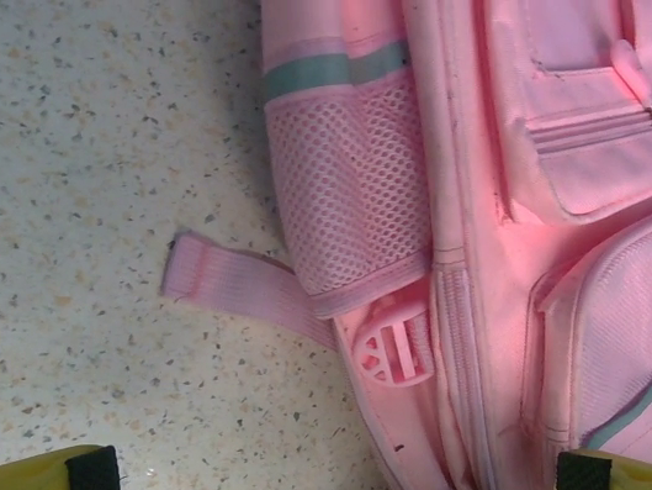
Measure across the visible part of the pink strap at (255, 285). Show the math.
True size ≈ 2.7 cm
Edge pixels: (246, 317), (265, 255)
Apparent size = sqrt((265 - 246)^2 + (317 - 255)^2) = 65 px
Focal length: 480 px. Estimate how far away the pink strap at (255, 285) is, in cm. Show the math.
Distance = focal length * true size / apparent size = 480 * 2.7 / 65 = 19.9 cm
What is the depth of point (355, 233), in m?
0.166
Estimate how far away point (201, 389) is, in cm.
19.7
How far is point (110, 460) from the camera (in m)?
0.093
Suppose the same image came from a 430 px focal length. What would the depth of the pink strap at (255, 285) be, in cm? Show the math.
Distance = focal length * true size / apparent size = 430 * 2.7 / 65 = 17.9 cm
